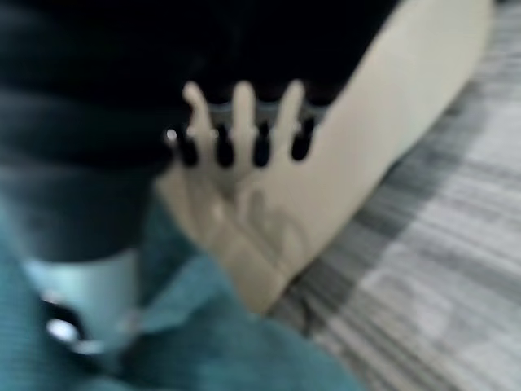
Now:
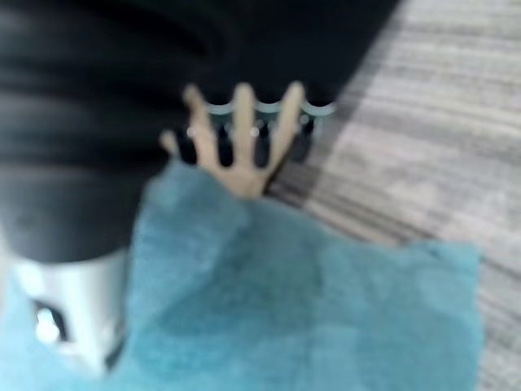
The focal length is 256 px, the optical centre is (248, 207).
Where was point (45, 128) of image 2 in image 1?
on the gripper
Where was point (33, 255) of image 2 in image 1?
on the gripper
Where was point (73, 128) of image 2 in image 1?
on the gripper
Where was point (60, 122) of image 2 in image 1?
on the gripper
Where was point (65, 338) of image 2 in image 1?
on the gripper
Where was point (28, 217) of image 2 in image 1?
on the gripper
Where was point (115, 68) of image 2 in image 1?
on the gripper
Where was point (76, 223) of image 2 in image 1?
on the gripper
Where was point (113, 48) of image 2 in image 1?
on the gripper
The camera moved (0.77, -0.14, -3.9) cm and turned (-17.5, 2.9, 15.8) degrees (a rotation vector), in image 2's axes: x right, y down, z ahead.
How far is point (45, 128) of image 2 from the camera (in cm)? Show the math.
Same point in image 1: it moves with the camera, so can't triangulate
Depth ≈ 5.1 cm
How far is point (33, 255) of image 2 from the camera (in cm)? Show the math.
Same point in image 1: it moves with the camera, so can't triangulate
Depth ≈ 6.6 cm
